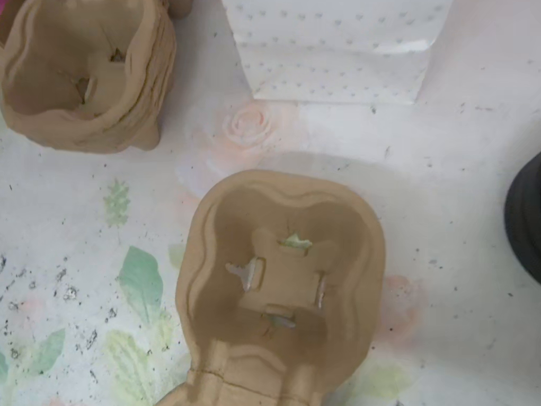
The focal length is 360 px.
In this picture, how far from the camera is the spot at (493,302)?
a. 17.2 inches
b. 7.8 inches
b.
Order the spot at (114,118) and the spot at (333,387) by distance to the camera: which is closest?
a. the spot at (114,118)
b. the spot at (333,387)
b.
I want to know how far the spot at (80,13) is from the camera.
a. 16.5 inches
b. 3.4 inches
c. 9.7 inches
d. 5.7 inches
c.
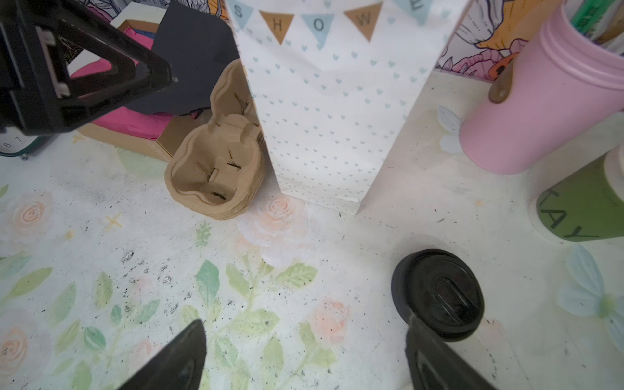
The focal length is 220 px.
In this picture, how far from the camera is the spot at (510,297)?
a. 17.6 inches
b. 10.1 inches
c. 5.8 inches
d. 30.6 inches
b.
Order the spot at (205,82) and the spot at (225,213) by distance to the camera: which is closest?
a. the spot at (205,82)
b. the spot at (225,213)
b.
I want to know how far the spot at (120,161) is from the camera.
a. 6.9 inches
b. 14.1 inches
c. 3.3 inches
b.
